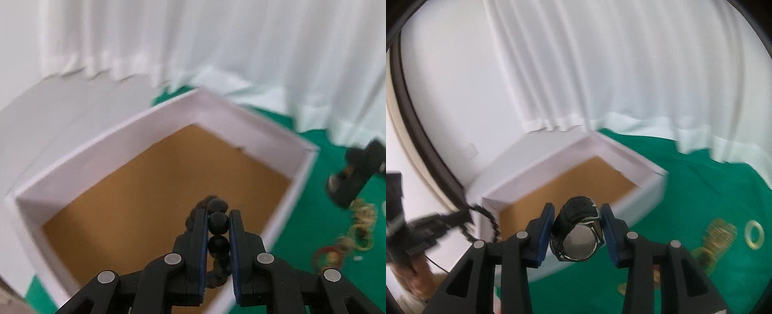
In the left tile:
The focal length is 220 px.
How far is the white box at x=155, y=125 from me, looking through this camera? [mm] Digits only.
426
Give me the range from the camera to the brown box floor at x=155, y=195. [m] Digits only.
0.367
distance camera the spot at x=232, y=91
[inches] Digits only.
25.3
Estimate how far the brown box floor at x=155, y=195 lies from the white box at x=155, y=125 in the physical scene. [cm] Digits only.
14.3
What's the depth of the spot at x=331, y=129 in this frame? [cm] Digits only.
59.5
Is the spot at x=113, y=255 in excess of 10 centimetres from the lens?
yes
